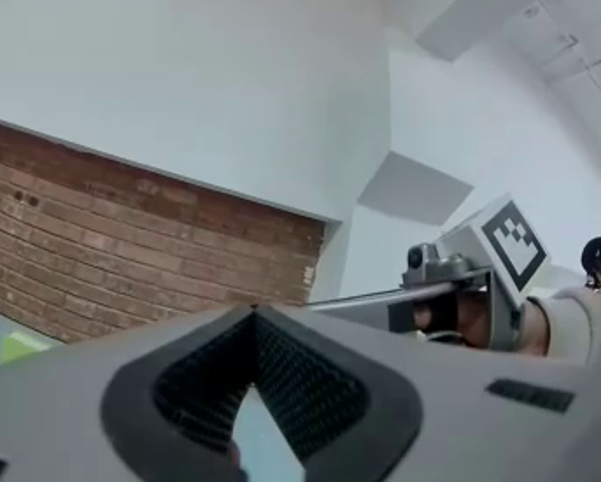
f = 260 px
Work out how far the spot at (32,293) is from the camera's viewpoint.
65.2 centimeters.
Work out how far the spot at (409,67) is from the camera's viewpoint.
79.7 centimeters.
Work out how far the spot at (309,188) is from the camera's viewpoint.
88.4 centimeters.
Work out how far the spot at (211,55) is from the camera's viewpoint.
73.3 centimeters.
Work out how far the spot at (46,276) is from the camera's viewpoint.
67.2 centimeters.
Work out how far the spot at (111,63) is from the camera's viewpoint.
60.1 centimeters.
